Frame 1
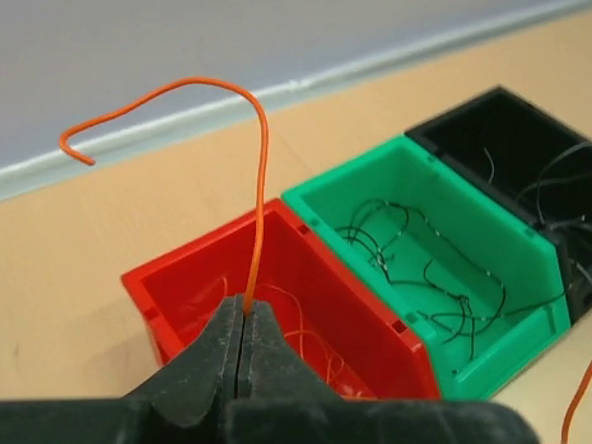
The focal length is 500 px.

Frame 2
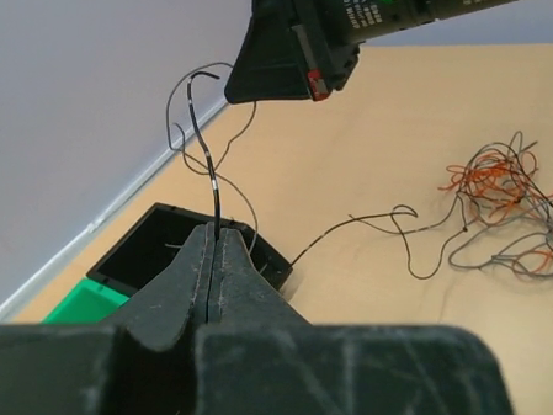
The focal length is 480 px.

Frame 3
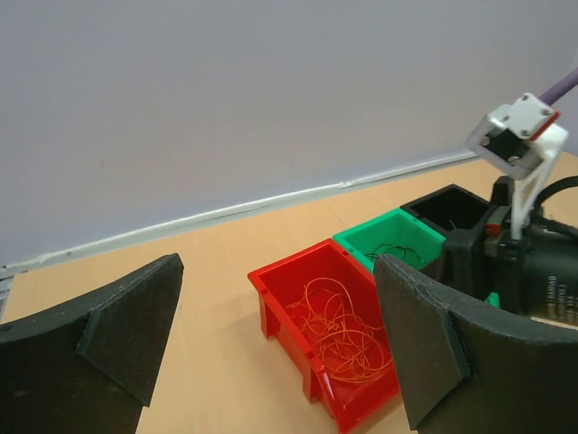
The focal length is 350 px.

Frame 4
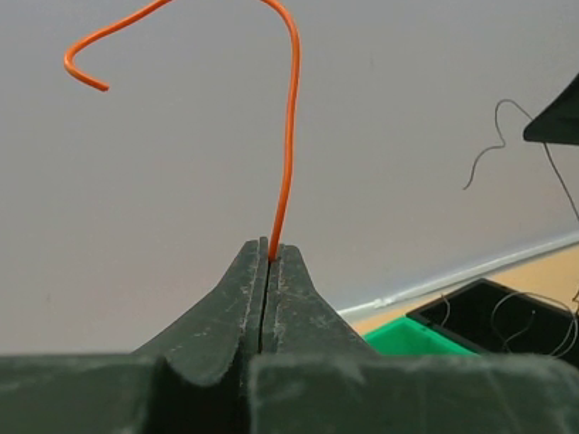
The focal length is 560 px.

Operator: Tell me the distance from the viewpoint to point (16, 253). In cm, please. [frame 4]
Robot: ~60.8 cm
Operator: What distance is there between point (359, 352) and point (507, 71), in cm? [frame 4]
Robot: ~77.6 cm
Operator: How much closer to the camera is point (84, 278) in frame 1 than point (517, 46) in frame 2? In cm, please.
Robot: 34.7 cm
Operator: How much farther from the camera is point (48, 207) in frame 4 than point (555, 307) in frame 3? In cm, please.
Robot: 40.4 cm
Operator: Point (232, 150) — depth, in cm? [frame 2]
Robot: ~74.6 cm
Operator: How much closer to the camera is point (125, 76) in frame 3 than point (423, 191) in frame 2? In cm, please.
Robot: 9.9 cm
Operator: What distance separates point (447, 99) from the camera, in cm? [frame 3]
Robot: ~69.7 cm
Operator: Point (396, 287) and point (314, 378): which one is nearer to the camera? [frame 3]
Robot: point (396, 287)
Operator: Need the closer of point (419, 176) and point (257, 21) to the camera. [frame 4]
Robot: point (257, 21)
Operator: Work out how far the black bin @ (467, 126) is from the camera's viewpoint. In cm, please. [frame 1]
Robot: ~44.1 cm
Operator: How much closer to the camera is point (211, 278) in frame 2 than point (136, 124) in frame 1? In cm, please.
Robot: 41.1 cm
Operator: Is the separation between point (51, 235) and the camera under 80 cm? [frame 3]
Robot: yep
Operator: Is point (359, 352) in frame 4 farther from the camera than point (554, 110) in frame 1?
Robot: nope
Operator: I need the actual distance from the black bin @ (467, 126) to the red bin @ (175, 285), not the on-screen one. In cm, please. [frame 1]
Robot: ~28.4 cm
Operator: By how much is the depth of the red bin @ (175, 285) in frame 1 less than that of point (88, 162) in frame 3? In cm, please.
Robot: 19.4 cm
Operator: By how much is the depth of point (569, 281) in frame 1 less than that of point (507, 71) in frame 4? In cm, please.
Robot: 41.8 cm
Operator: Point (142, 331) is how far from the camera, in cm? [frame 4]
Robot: ~68.6 cm
